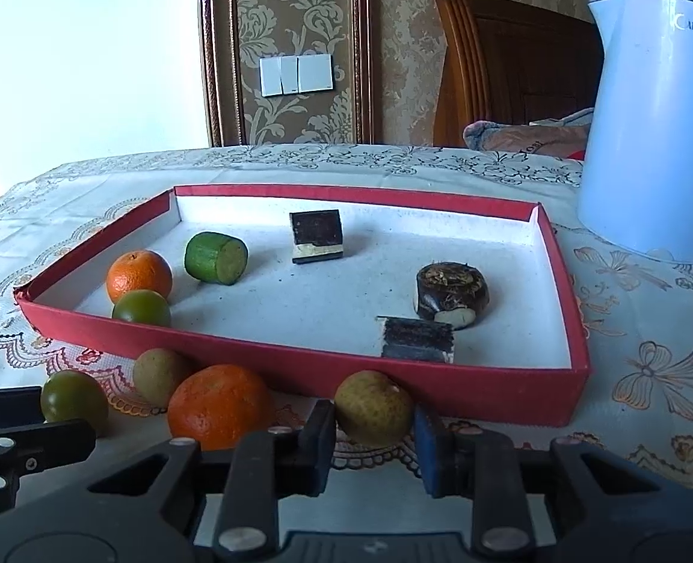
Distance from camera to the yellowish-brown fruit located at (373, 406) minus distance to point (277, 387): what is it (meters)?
-0.061 meters
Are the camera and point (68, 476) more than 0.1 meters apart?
yes
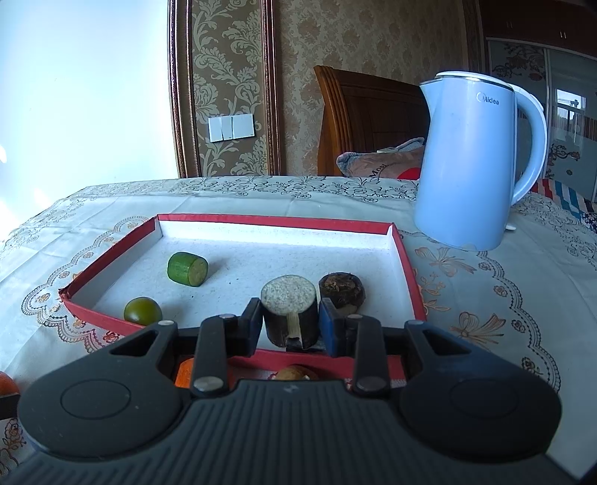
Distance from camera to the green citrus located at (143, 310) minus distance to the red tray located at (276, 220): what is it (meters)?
-0.138 meters
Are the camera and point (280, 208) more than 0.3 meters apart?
yes
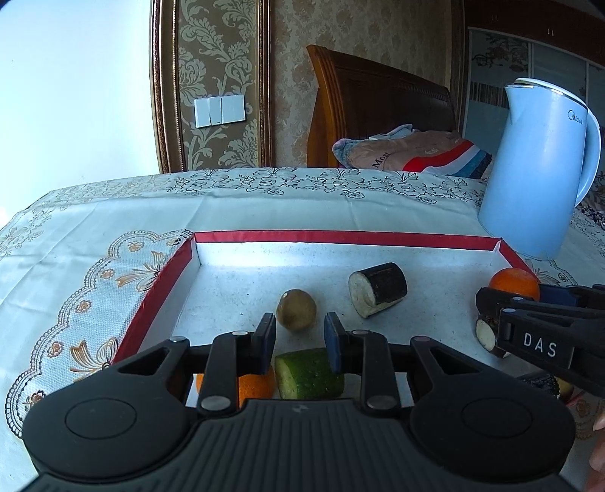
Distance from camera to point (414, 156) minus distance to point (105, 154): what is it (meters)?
0.378 meters
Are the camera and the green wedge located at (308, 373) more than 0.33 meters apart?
no
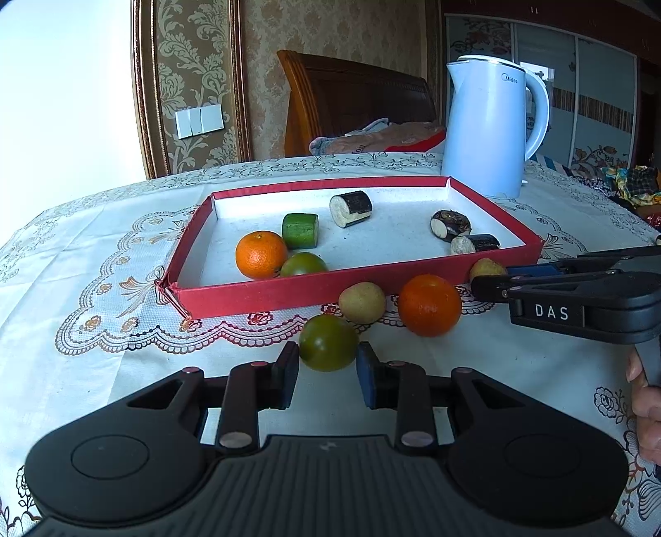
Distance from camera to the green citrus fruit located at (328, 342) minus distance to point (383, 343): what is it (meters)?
-0.047 meters
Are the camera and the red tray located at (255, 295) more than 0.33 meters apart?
no
